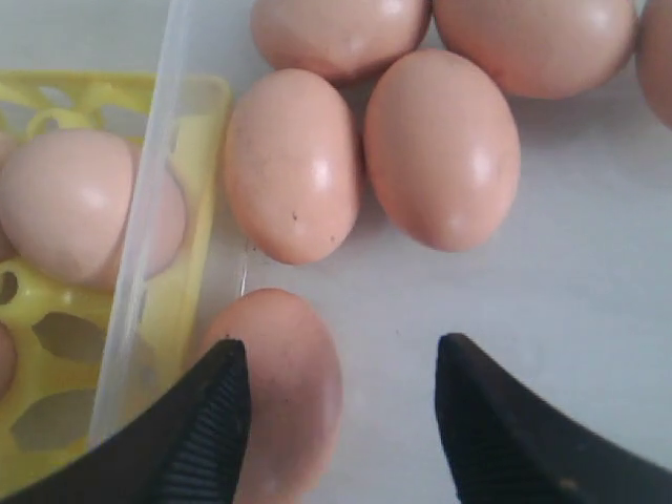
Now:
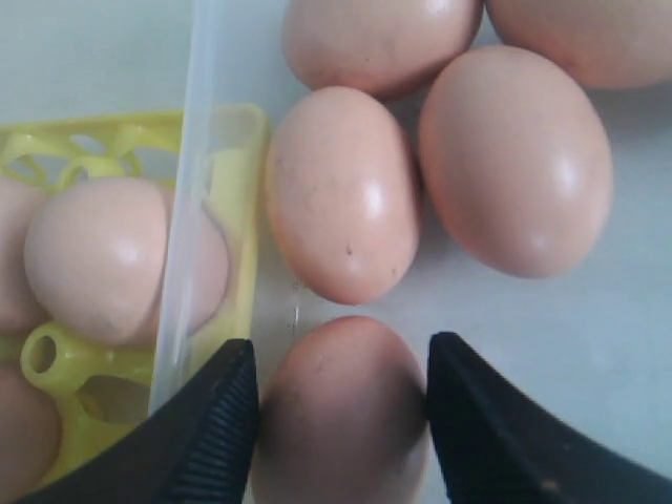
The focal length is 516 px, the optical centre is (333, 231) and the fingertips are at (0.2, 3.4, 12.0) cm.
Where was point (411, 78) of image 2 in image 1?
[363, 69]
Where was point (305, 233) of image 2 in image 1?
[257, 197]
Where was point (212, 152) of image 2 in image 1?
[179, 117]
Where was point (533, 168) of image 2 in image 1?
[455, 159]
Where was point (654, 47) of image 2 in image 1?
[564, 69]
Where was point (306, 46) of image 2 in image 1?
[274, 31]
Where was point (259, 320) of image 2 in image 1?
[209, 275]
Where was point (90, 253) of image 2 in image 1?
[61, 198]
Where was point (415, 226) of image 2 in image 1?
[355, 200]
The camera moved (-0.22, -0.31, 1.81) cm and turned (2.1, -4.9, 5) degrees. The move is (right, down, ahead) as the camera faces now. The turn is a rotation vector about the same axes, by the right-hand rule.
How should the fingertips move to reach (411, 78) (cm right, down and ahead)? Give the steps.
Match in image 1: (363, 69)
Lens distortion: small
Corrected for the turn = (363, 69) rotated by (-2.1, 4.9, -5) degrees = (394, 85)
Disparity in x = 394 - 411 = -17 px
Pixels from centre = 394 - 333 = 61 px
Depth = (focal length × move right - pixels from centre × move ahead) / disparity = (516 × (-0.22) - 61 × 1.81) / (-17) = (-113.52 - 110.41) / (-17) = -223.93 / (-17) = 13.2 cm
Right of the camera = (x - centre x) × depth / focal length = (411 - 333) × 13.2 / 516 = 2.0 cm
Down from the camera = (y - centre y) × depth / focal length = (78 - 231) × 13.2 / 516 = -3.9 cm
From the fingertips = (right, down, depth) - fingertips = (2.0, -3.9, 13.2) - (0.2, 3.4, 12.0) = (1.8, -7.3, 1.2) cm
Between the fingers? no
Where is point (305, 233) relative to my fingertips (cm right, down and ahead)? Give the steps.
Match in image 1: (257, 197)
Lens distortion: small
Corrected for the turn = (257, 197) rotated by (-2.1, 4.9, -5) degrees = (300, 221)
Disparity in y = 221 - 233 = -12 px
Pixels from centre = 221 - 231 = -10 px
Depth = (focal length × move down - pixels from centre × move ahead) / disparity = (516 × (-0.31) - (-10) × 1.81) / (-12) = (-159.96 - (-18.1)) / (-12) = -141.86 / (-12) = 11.8 cm
Right of the camera = (x - centre x) × depth / focal length = (305 - 333) × 11.8 / 516 = -0.6 cm
Down from the camera = (y - centre y) × depth / focal length = (233 - 231) × 11.8 / 516 = 0.0 cm
From the fingertips = (right, down, depth) - fingertips = (-0.6, 0.0, 11.8) - (0.2, 3.4, 12.0) = (-0.8, -3.4, -0.2) cm
Between the fingers? no
